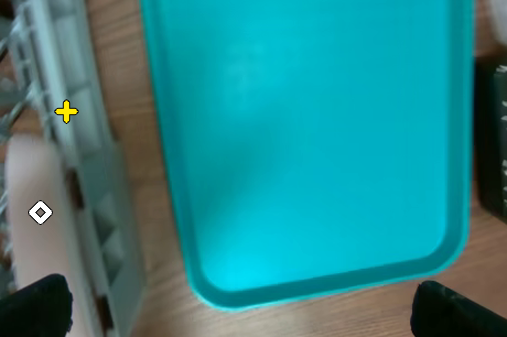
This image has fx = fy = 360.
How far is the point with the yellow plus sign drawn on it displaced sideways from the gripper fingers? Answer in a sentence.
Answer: It comes to 4 inches left.
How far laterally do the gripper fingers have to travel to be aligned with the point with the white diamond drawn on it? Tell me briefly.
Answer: Probably 4 inches left.
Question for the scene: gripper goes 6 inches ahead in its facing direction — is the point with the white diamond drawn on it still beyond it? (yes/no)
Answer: no
